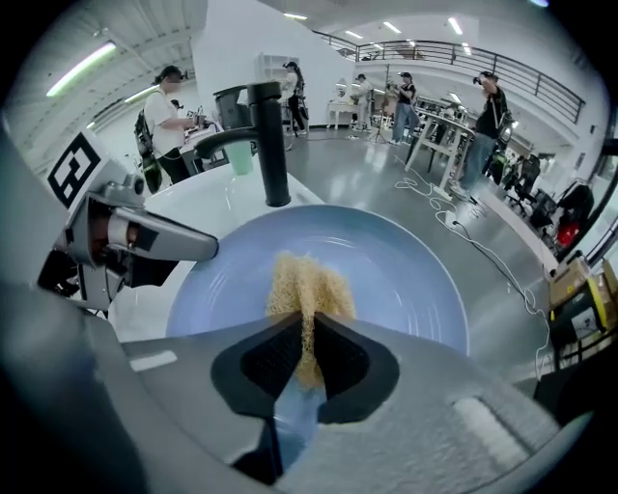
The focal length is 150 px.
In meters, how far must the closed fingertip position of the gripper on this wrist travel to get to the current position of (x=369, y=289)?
0.075

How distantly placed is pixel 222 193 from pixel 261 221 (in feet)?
0.654

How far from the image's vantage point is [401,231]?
136mm

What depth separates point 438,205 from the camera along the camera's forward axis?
1.063 meters

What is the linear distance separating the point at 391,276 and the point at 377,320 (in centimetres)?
4.6

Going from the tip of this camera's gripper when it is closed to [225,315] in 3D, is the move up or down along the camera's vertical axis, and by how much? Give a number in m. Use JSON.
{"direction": "down", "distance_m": 0.022}

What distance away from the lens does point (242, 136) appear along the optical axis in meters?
0.155

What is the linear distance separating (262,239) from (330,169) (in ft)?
5.420

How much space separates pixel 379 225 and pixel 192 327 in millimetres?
228

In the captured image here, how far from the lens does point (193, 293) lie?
12.4 cm

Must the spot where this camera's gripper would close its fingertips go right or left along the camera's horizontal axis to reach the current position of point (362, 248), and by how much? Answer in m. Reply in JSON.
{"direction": "right", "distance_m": 0.068}

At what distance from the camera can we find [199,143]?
13.7 centimetres

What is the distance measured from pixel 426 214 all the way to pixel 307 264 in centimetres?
132.5

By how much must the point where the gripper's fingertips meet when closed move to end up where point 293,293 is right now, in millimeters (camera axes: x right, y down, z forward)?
(-6, -11, 10)

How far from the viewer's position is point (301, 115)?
96.89 inches

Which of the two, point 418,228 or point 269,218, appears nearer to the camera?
point 269,218

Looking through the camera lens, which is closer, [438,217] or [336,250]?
[336,250]

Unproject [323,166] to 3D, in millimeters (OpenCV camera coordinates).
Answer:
(181, -923, 1629)

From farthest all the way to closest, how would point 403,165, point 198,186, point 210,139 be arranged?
point 403,165 → point 198,186 → point 210,139

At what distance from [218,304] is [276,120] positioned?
9.01 inches

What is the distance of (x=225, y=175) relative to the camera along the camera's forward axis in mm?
349

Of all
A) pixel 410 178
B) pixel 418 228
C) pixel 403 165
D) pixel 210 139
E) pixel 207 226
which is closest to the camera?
pixel 210 139

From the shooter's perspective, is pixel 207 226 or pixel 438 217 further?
pixel 438 217

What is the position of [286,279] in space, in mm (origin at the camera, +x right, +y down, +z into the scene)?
(-19, 31, 122)

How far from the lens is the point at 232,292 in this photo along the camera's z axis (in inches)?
5.69

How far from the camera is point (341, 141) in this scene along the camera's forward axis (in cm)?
238.2

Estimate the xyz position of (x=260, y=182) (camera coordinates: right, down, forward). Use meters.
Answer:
(-0.108, -0.135, 0.303)
